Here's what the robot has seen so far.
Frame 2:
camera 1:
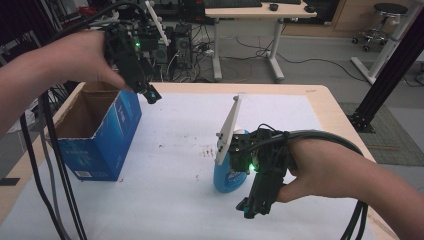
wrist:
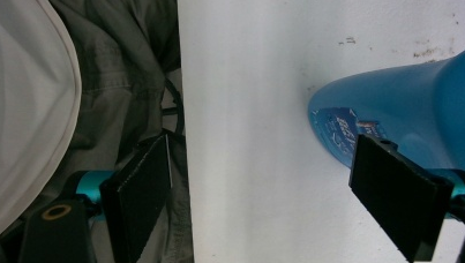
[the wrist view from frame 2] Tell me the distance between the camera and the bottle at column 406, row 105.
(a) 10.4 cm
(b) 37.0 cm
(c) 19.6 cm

(a) 10.4 cm

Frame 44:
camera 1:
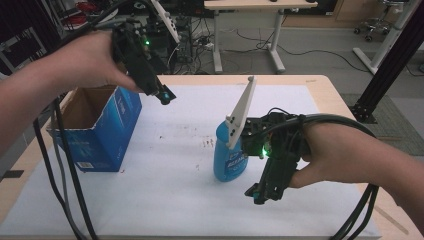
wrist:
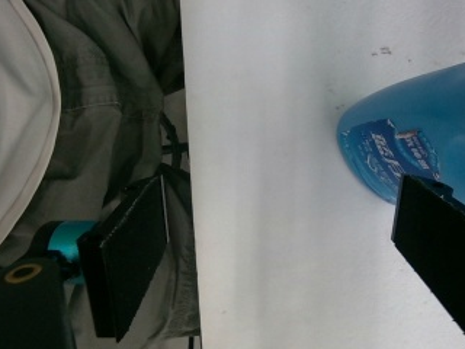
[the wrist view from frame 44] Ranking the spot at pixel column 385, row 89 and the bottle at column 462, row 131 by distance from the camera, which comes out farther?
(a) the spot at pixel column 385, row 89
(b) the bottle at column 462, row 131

(a) the spot at pixel column 385, row 89

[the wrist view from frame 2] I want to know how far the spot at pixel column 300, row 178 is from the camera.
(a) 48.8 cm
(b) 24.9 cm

(b) 24.9 cm

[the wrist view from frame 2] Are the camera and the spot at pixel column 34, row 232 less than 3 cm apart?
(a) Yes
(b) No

(b) No

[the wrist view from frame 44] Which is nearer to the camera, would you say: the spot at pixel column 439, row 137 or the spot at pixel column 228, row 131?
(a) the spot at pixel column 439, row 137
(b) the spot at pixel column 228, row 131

(a) the spot at pixel column 439, row 137

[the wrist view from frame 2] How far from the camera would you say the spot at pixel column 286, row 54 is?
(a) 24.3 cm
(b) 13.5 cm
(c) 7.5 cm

(a) 24.3 cm

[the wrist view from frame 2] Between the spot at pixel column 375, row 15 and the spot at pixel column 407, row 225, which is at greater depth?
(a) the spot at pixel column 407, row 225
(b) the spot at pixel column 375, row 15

(b) the spot at pixel column 375, row 15

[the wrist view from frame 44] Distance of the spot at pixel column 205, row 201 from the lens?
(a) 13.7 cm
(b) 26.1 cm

(b) 26.1 cm

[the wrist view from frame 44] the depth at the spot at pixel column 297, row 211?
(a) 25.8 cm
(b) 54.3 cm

(a) 25.8 cm

